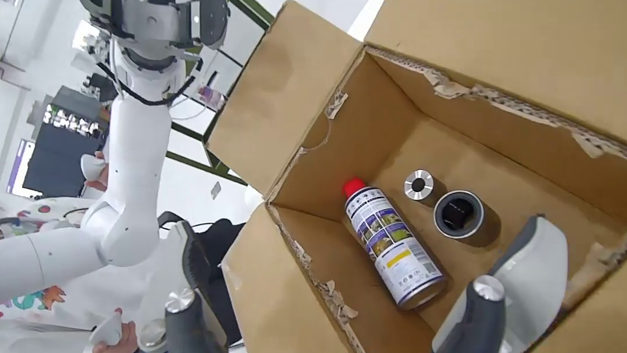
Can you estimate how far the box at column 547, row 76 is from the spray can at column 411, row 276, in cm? Roughly 21.9 centimetres.
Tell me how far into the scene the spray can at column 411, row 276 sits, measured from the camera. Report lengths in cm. It's roughly 30.6 centimetres from the lens.
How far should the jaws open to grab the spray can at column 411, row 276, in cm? It measures about 5.9 centimetres.
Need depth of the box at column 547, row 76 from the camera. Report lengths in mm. Maybe 172 millimetres.
